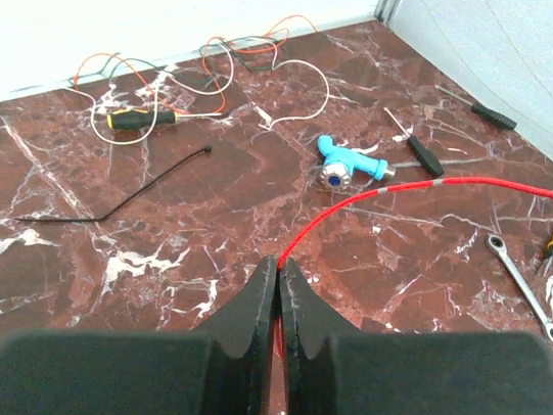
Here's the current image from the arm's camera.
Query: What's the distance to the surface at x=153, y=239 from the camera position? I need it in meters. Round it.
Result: 0.43 m or so.
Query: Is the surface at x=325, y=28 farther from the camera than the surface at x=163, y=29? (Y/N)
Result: Y
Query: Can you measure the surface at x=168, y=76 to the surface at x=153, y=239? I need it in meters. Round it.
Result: It's about 0.28 m.
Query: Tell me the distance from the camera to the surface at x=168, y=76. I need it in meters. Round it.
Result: Roughly 0.59 m from the viewpoint.
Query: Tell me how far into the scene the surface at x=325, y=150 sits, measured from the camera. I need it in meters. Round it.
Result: I'd estimate 0.52 m.
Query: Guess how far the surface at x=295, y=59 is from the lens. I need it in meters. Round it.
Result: 0.67 m from the camera.
